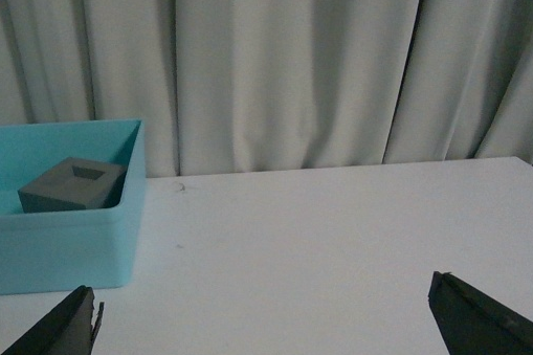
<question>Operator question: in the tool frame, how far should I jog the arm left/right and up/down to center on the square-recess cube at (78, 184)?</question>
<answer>0.159 metres to the left, then 0.153 metres down</answer>
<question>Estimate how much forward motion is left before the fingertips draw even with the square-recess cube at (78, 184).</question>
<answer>0.333 metres</answer>
